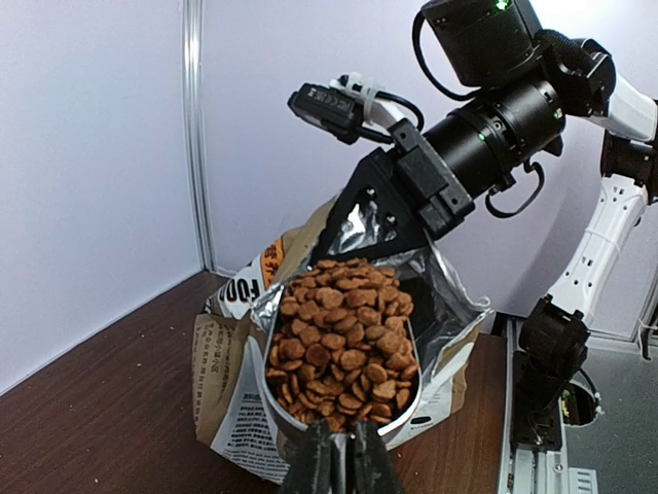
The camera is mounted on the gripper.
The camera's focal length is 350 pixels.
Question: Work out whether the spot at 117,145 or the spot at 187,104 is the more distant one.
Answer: spot at 187,104

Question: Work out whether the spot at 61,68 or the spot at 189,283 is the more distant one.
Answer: spot at 189,283

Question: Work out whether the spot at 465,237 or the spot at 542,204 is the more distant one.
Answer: spot at 465,237

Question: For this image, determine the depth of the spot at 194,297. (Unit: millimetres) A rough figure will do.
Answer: 700

